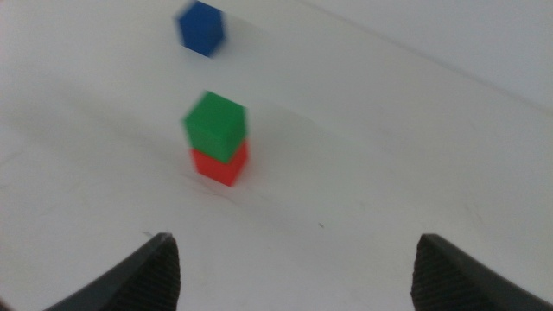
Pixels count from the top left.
the red cube at pixel (226,173) left or right of hand ... left
gripper advance to level with the green cube at pixel (214,127) (cm) ... 29.1
forward gripper travel left to the red cube at pixel (226,173) (cm) ... 33.3
